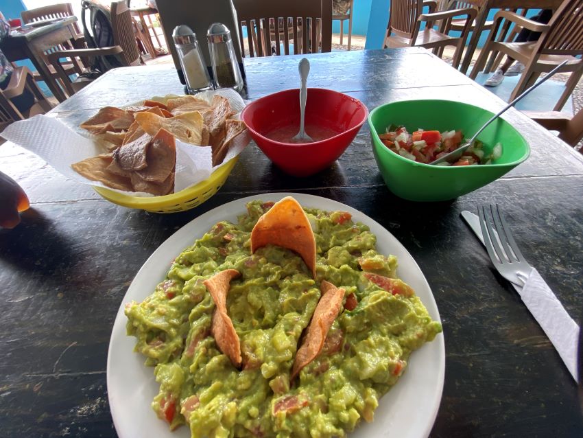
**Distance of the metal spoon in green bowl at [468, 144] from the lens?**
around 37.0 cm

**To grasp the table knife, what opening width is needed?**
around 2.3 cm

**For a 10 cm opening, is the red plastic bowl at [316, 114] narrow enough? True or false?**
false

